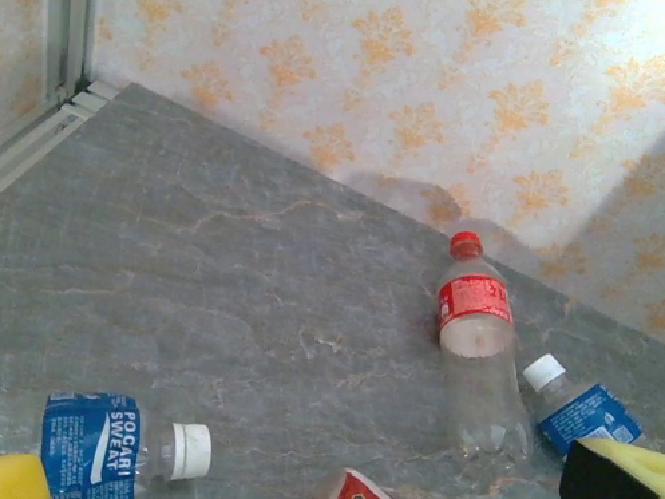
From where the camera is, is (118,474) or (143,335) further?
(143,335)

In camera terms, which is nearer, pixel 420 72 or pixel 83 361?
pixel 83 361

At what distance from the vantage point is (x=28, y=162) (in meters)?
0.435

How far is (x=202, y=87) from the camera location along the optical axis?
0.556 metres

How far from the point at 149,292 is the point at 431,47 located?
0.327m

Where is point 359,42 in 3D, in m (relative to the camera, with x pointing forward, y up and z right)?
(0.497, 0.191, 0.024)

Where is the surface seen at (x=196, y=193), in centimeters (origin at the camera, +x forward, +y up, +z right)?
(49.0, 5.3, -12.8)

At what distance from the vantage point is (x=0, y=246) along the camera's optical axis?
1.213 ft

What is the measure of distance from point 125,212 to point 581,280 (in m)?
0.491

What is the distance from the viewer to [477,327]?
0.451 metres

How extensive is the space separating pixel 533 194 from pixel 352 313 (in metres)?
0.236

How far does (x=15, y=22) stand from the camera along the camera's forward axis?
460 mm

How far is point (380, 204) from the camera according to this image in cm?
59.7

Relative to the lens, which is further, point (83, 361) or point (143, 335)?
point (143, 335)

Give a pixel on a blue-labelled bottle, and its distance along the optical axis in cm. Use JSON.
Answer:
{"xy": [584, 412], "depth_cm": 42.2}

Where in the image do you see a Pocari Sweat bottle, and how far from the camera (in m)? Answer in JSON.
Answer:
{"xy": [95, 447], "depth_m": 0.251}

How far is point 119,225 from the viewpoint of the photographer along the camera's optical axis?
428 mm

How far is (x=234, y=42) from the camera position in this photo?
0.519 metres

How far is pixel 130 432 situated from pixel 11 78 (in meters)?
0.399

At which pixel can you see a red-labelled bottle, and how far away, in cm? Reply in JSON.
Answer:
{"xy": [477, 339], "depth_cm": 45.2}
